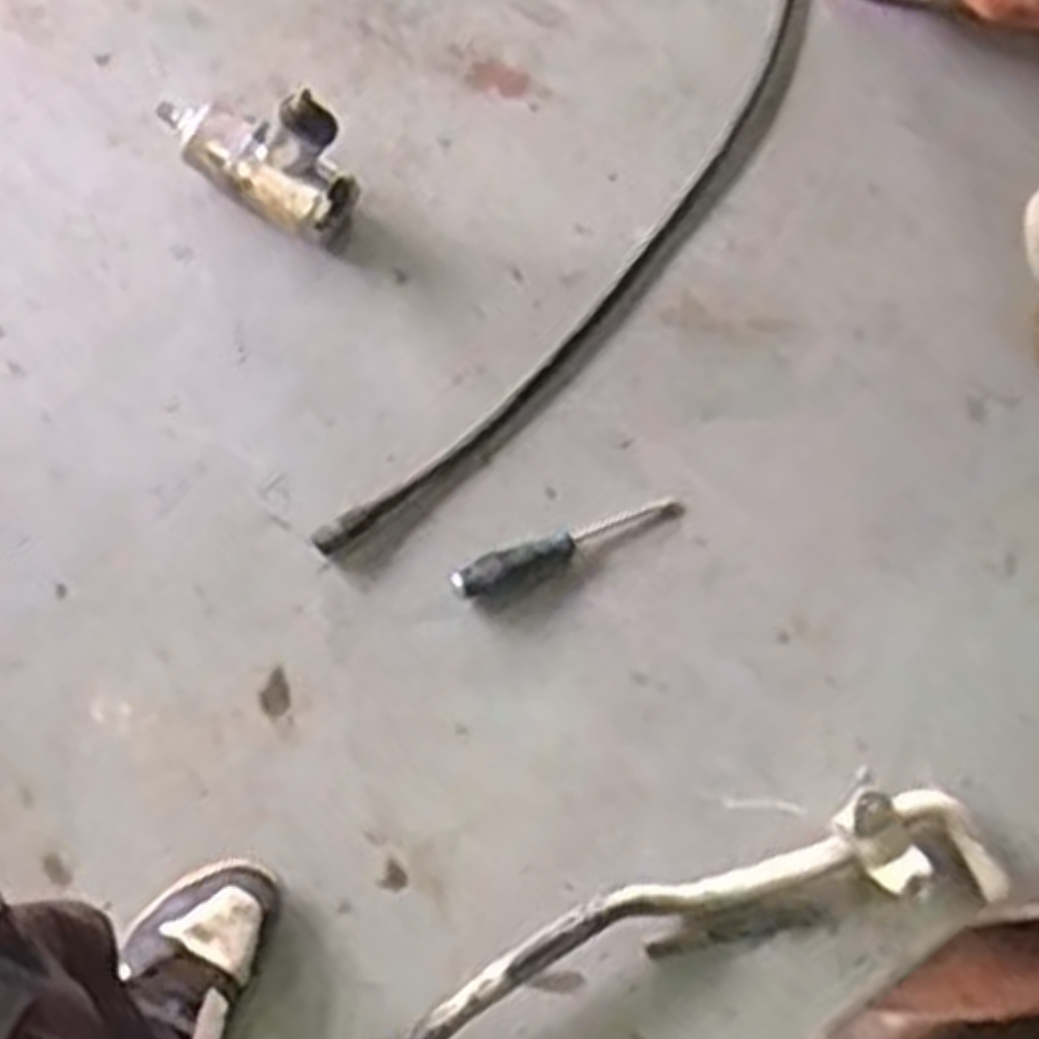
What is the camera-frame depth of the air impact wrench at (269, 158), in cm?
131.2
